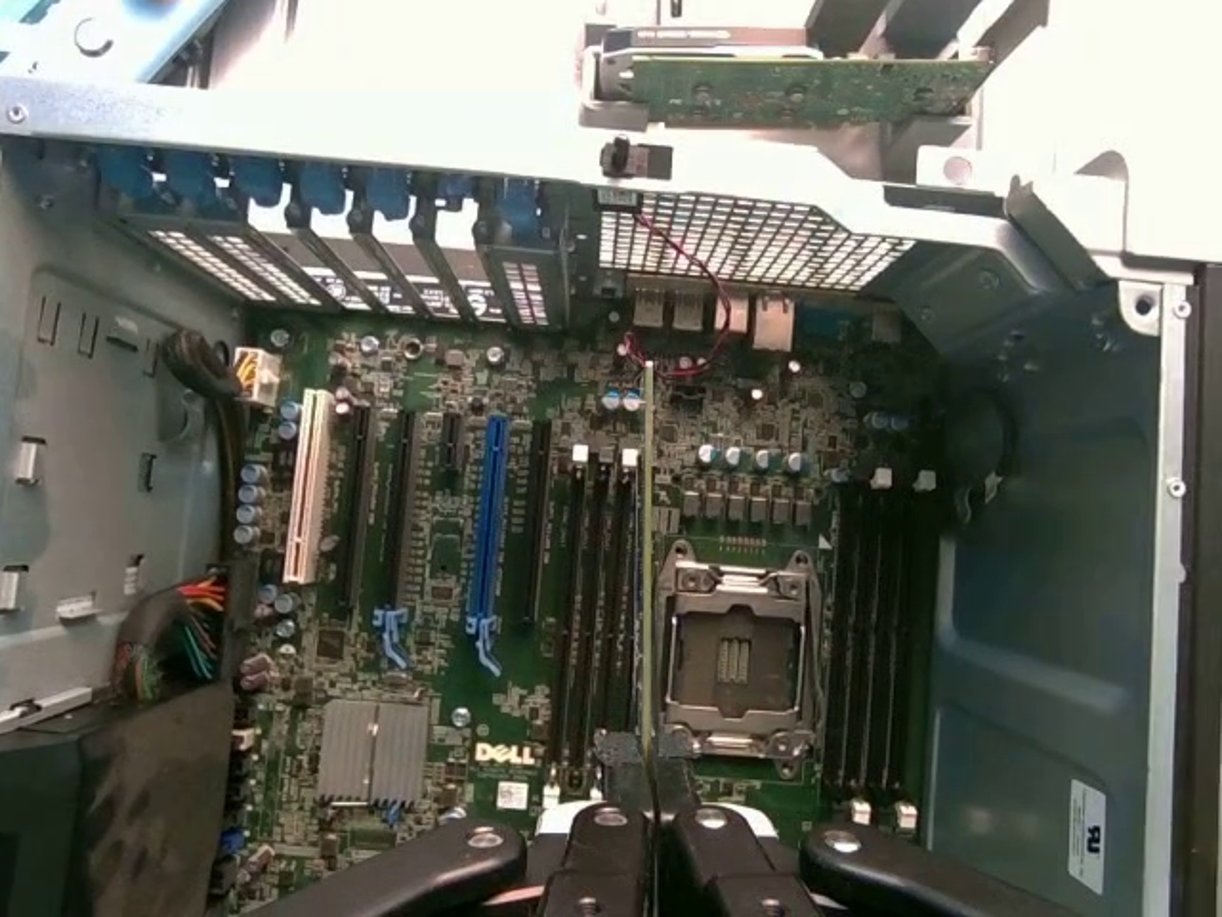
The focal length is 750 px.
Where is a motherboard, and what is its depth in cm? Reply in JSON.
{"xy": [447, 516], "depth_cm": 34.5}
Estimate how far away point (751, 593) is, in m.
0.340
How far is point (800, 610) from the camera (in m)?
0.340
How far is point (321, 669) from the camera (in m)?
0.338
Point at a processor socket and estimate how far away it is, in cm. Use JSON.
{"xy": [739, 621], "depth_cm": 34.2}
